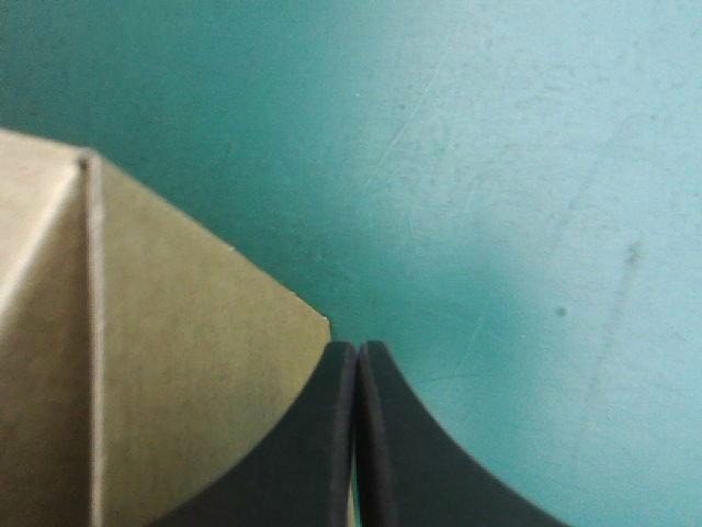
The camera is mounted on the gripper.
### Please determine whether the spot at (246, 102) is closer to the camera than the spot at (598, 138).
A. No
B. Yes
A

### Depth comparison between the spot at (237, 181) and the spot at (655, 338): which is farther?
A. the spot at (237, 181)
B. the spot at (655, 338)
A

### How far back from the lens is the spot at (697, 209)?
A. 22.8 cm
B. 43.1 cm
C. 12.0 cm
A

### What's the range from the camera to the spot at (427, 281)?
A. 25.3 cm
B. 5.5 cm
C. 2.6 cm
D. 11.8 cm
A

### How far apart are the spot at (598, 138) and the spot at (427, 281) in real space, point to point?
A. 6.7 cm
B. 9.7 cm
C. 14.0 cm
B

